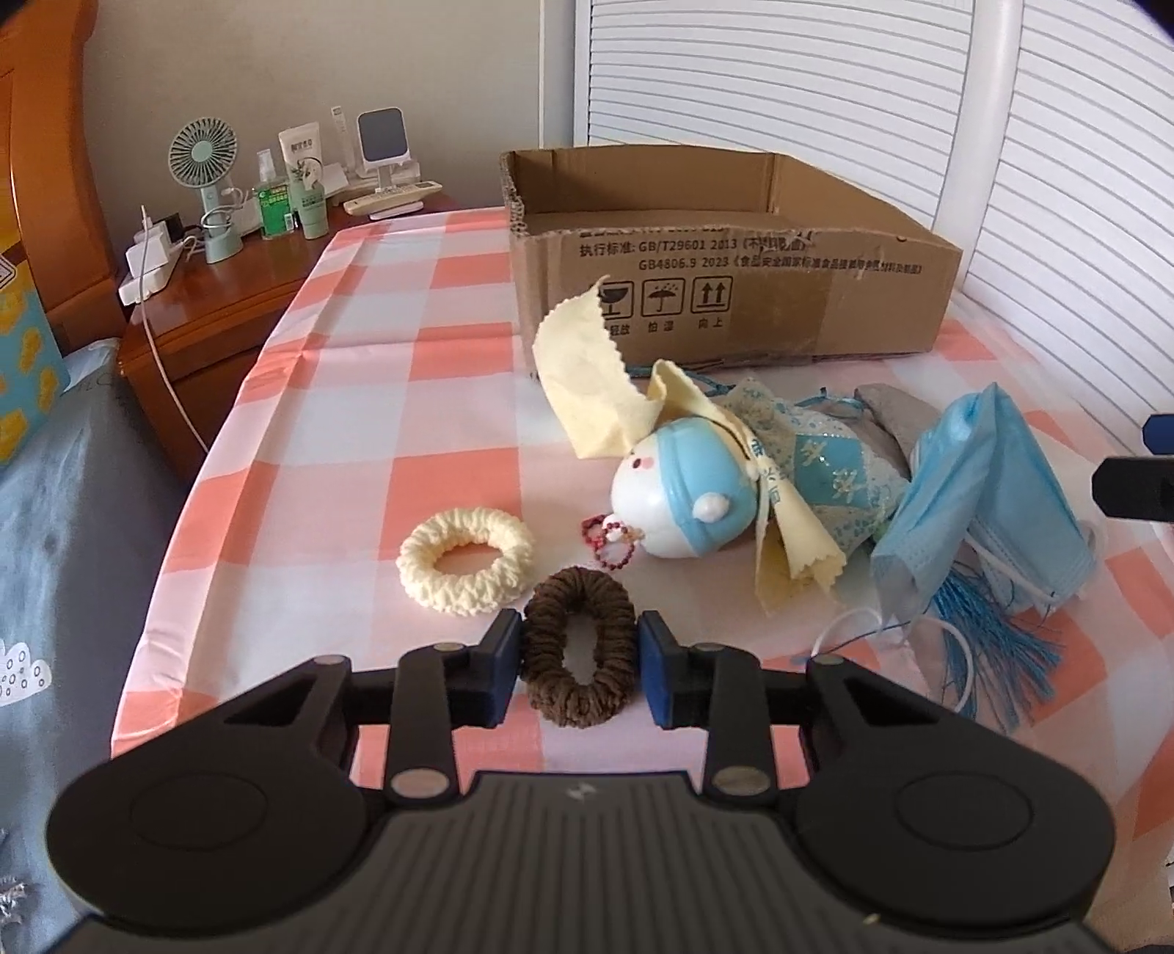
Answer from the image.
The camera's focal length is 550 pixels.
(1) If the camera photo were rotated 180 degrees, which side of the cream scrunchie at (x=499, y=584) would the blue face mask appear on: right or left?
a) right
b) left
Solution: b)
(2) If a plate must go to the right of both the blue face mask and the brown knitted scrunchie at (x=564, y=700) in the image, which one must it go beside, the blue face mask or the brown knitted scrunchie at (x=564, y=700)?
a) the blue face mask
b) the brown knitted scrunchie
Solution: a)
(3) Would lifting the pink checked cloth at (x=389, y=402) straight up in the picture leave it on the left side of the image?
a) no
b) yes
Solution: b)
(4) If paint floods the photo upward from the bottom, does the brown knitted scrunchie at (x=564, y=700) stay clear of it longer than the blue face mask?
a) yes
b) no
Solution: b)
